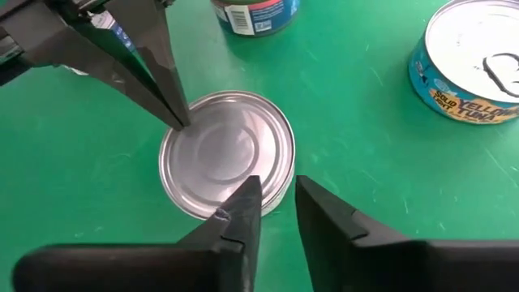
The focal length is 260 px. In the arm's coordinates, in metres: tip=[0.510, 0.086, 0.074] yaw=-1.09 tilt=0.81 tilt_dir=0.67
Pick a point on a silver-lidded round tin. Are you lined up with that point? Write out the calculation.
Silver-lidded round tin: pixel (225, 154)
Spot straight below the gripper: (295, 217)
Error right in the picture ≈ -0.038 m
Error up in the picture ≈ 0.032 m
Picture right, in the arm's axes = (cos(yaw), sin(yaw)) = (cos(-1.09), sin(-1.09)) = (0.462, -0.887)
Picture up, in the arm's axes = (-sin(yaw), cos(yaw)) = (0.887, 0.462)
Move = error right × picture right + error up × picture up = -0.038 × (0.462, -0.887) + 0.032 × (0.887, 0.462) = (0.011, 0.048) m
Goal = tip + move = (0.510, 0.086) + (0.011, 0.048) = (0.521, 0.134) m
Length of the move = √(0.011² + 0.048²) = 0.049 m
Lined up (within 0.02 m)? 0.049 ≥ 0.02, so no
